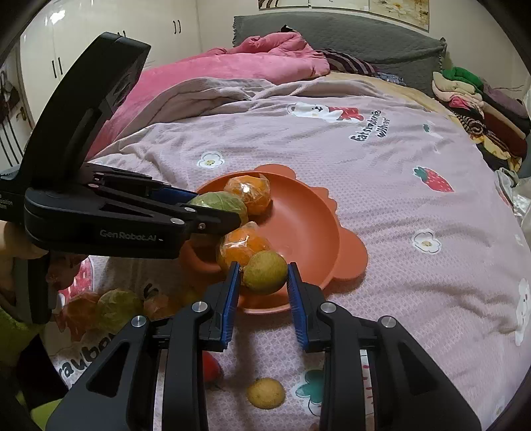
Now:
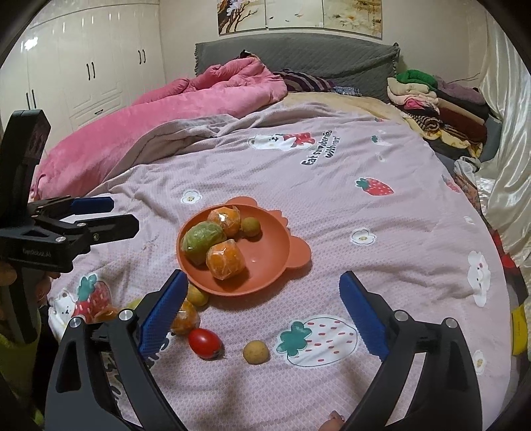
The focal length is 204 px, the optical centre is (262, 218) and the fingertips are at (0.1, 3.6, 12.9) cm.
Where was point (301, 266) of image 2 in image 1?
[354, 277]
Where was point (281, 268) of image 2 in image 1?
[324, 277]
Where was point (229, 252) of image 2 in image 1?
[255, 242]
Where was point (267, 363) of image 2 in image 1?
[279, 409]
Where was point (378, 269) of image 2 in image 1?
[443, 290]
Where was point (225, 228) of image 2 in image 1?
[248, 202]
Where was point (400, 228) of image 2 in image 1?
[462, 237]
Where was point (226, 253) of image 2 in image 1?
[252, 244]
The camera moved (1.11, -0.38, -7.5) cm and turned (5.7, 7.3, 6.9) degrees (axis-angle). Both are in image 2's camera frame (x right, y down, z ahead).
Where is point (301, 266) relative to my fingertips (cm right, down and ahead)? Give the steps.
Same point in image 1: (354, 277)
Lens distortion: too large to triangulate
Depth by eye: about 20.5 cm
Right of the camera: about 4.0 cm
Down from the camera: about 5.0 cm
From the fingertips = (right, down, depth) - fingertips = (4.0, 5.0, 20.5) - (0.1, 3.6, 12.9) = (3.9, 1.4, 7.6) cm
Is that point where the fingertips would close? no
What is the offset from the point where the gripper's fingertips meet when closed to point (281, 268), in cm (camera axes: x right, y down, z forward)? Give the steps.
Same point in image 1: (324, 277)
Lens distortion: too large to triangulate
Depth by eye: about 20.5 cm
Right of the camera = (x - centre x) * depth / focal length = (281 - 262) * 20.5 / 204 = 1.9 cm
Down from the camera = (y - centre y) * depth / focal length = (268 - 218) * 20.5 / 204 = 5.0 cm
From the fingertips = (right, down, depth) - fingertips = (1.9, 5.0, 20.5) - (0.1, 3.6, 12.9) = (1.8, 1.4, 7.6) cm
Is that point where the fingertips would close? no
